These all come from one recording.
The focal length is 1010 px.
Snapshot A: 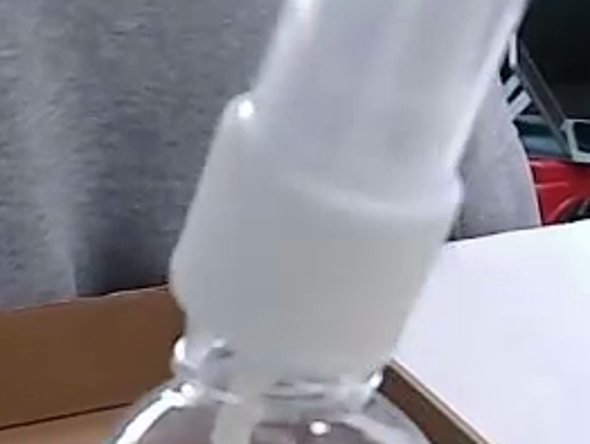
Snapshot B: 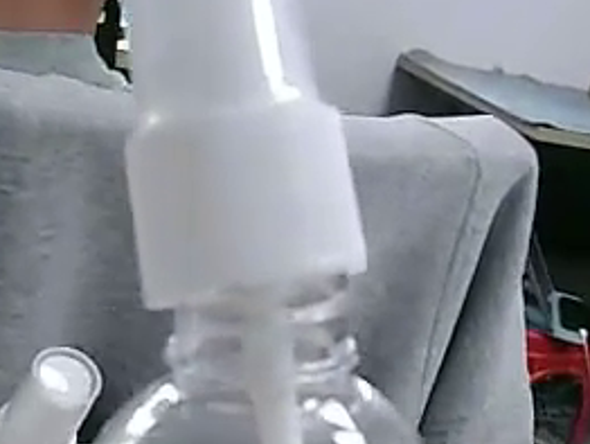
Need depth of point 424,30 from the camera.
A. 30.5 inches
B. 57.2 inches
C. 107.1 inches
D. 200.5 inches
C.
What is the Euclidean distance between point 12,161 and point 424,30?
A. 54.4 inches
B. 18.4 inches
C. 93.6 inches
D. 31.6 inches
C.
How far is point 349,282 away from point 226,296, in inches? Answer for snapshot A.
0.5 inches
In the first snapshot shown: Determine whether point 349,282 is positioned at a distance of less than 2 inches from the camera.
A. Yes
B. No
B.
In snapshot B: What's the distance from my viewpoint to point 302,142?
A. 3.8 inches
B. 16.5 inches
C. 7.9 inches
A.
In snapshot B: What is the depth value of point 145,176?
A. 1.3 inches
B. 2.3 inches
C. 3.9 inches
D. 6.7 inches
C.
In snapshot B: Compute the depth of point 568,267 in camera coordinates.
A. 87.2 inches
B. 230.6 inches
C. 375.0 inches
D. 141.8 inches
A.
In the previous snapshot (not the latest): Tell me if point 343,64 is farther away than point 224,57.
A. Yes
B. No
B.
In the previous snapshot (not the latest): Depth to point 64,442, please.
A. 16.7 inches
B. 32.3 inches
A.
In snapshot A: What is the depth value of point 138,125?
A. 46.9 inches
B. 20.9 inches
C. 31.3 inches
B.
